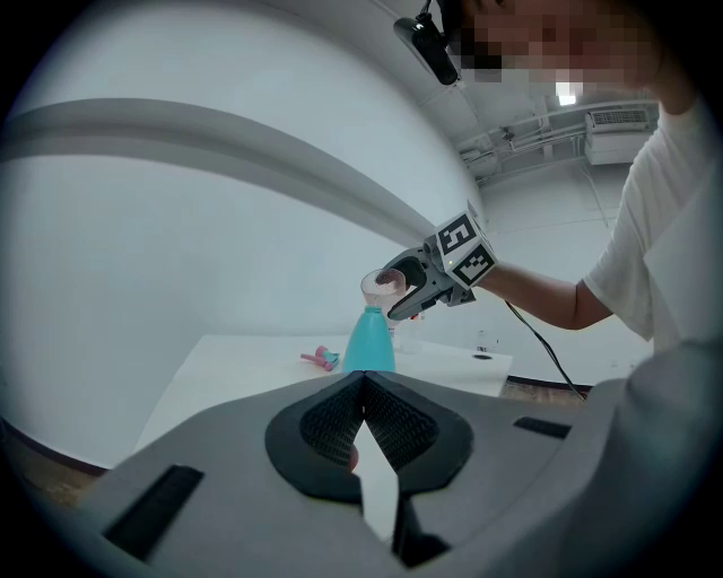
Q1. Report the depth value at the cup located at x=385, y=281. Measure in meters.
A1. 0.311 m.

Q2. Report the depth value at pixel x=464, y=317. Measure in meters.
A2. 1.742 m.

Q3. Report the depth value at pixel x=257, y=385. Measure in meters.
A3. 0.224 m.

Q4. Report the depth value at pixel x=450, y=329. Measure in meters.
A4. 1.518 m.

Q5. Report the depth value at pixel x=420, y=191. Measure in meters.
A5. 1.014 m.

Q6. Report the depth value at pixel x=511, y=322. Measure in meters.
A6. 1.774 m.

